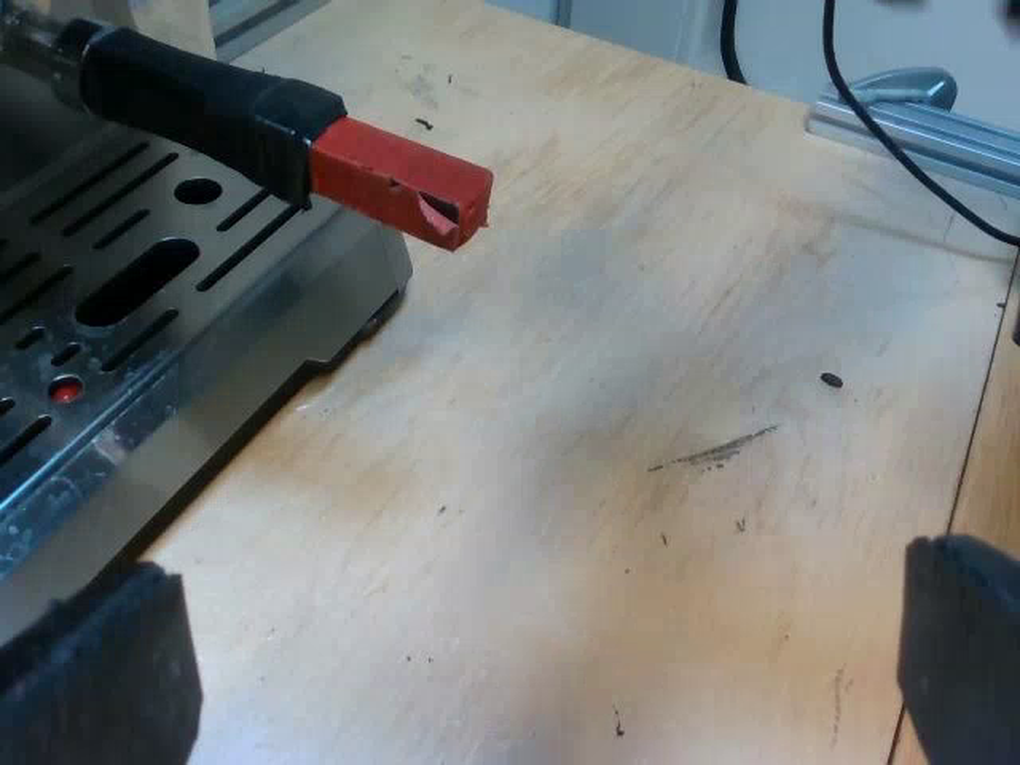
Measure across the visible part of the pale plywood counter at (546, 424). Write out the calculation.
True size ≈ 26.3 cm
Edges: (323, 380), (950, 506)
Apparent size = √((950 - 323)² + (506 - 380)²) = 640 px
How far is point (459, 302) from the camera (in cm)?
45.4
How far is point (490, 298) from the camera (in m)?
0.458
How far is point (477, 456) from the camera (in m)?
0.389
